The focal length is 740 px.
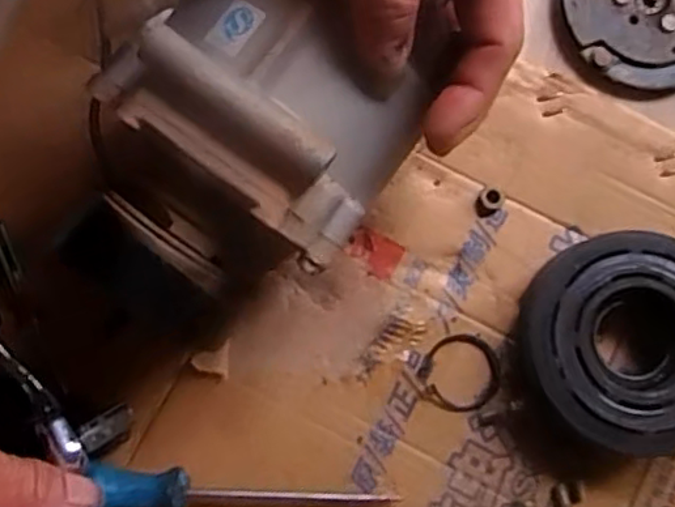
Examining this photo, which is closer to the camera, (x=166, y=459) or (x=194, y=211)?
(x=194, y=211)

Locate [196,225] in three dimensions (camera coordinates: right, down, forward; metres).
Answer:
(-0.055, -0.012, 0.293)

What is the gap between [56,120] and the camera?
39.0 centimetres

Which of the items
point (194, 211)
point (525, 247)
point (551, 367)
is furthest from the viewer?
point (525, 247)

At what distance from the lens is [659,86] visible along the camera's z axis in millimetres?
409

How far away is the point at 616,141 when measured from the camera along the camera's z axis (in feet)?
1.302

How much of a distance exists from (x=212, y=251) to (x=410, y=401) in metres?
0.145

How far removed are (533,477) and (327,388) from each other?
0.110m

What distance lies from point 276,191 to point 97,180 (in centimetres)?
15.8

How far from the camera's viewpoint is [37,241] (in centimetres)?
38.5

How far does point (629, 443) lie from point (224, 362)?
197 millimetres

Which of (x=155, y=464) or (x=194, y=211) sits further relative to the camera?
(x=155, y=464)

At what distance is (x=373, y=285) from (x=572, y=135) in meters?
0.136

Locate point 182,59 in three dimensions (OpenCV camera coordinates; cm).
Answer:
(-5.6, -7.0, 26.2)

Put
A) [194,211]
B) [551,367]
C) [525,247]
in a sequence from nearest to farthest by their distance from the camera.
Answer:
[194,211] < [551,367] < [525,247]

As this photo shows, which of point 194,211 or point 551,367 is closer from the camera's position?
point 194,211

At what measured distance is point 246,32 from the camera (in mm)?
272

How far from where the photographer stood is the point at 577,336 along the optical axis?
35.7 cm

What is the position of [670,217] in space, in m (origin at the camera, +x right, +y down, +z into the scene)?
(0.177, -0.020, 0.395)

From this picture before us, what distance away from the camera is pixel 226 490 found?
37.6 cm

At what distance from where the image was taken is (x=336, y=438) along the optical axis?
382mm

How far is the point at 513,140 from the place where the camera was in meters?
0.399
